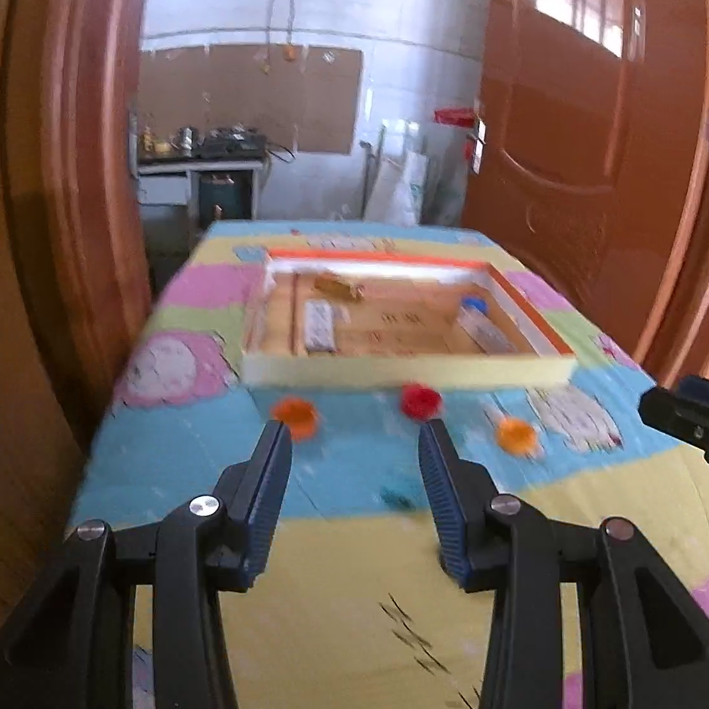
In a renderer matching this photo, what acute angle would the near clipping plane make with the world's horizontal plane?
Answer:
Approximately 56 degrees
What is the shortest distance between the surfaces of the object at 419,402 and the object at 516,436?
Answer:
Approximately 46 millimetres
